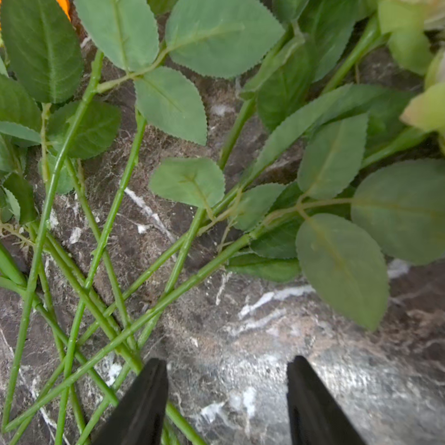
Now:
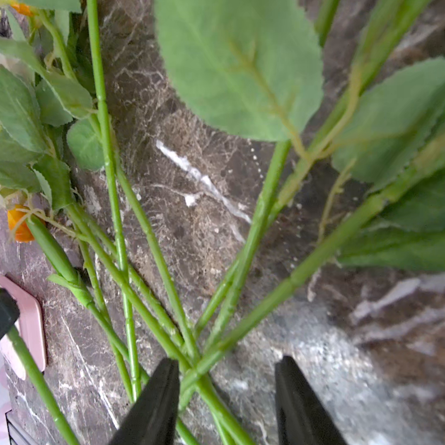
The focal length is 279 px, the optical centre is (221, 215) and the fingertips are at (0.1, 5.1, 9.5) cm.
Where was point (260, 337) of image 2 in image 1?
[183, 330]
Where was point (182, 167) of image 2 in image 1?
[138, 204]
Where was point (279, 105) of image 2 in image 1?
[202, 193]
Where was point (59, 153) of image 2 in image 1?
[22, 170]
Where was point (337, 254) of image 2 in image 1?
[225, 264]
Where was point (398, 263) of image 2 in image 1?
[252, 274]
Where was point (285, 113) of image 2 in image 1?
[205, 197]
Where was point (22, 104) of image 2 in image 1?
[0, 131]
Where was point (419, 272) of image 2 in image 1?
[272, 287]
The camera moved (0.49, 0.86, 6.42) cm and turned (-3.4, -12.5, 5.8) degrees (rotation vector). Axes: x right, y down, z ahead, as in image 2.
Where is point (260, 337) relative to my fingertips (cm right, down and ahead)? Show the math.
Match in image 1: (183, 330)
Lens distortion: small, but non-square pixels can throw off triangulation
Depth ≈ 13.3 cm
Right of the camera ≈ 1.9 cm
Down from the camera ≈ 5.4 cm
From the fingertips = (right, down, depth) − fingertips = (1.9, 5.4, 13.3) − (0.1, 5.1, 9.5) = (1.8, 0.3, 3.8) cm
If I closed now, would that point be between the fingertips? no
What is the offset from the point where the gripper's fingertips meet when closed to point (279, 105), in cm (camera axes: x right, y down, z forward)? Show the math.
Match in image 1: (202, 193)
Lens distortion: small
Without the rotation = (202, 193) rotated by (3.4, 12.5, -5.8) degrees = (260, 175)
Parallax in y = 175 − 105 = 70 px
Pixels from centre = 175 − 215 = -40 px
Depth = (focal length × move down − pixels from centre × move ahead) / parallax = (279 × 0.86 − (-40) × 6.42) / 70 = (239.94 − (-256.8)) / 70 = 496.74 / 70 = 7.1 cm
Right of the camera ≈ 1.5 cm
Down from the camera ≈ -2.6 cm
From the fingertips = (right, down, depth) − fingertips = (1.5, -2.6, 7.1) − (0.1, 5.1, 9.5) = (1.4, -7.7, -2.4) cm
If I closed now, would that point be between the fingertips? no
